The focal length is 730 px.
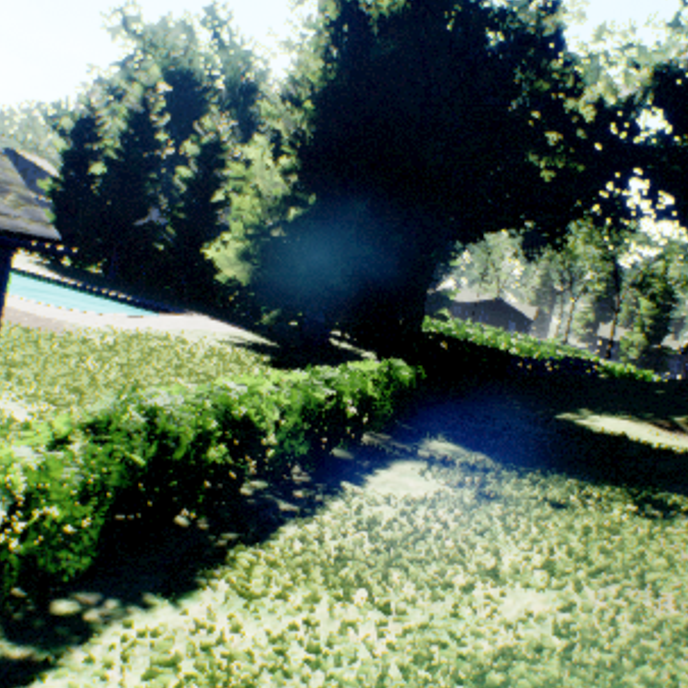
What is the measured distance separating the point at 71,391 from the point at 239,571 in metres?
9.21

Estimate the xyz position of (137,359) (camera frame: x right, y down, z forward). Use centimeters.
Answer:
(-621, 51, 2232)

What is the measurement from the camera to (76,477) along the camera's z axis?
7.35 m

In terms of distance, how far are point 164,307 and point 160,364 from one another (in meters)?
18.2

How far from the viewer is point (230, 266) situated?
1366 inches

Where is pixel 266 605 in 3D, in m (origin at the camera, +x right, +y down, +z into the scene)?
(-0.82, 2.84, 7.86)

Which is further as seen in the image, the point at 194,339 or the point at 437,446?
the point at 194,339

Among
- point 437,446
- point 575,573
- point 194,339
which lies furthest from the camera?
point 194,339

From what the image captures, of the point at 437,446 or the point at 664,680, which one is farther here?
the point at 437,446

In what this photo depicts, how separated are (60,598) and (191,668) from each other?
1.84 meters

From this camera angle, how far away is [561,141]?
167ft

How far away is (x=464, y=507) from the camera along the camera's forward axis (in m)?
12.5

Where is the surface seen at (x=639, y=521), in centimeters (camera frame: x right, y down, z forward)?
(539, 323, 1291)

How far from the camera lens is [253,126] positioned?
67.2 m

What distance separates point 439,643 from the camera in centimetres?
734

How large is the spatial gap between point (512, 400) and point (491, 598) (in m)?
27.0

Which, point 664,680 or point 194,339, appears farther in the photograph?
point 194,339

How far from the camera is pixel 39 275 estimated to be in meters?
41.7

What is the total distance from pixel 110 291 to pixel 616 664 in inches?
1511

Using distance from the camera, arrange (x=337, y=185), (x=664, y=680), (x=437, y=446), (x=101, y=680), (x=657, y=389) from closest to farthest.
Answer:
(x=101, y=680) < (x=664, y=680) < (x=437, y=446) < (x=337, y=185) < (x=657, y=389)

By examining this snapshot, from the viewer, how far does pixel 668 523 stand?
41.6 feet

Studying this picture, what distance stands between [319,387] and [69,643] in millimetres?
8304

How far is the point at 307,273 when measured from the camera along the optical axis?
3264cm
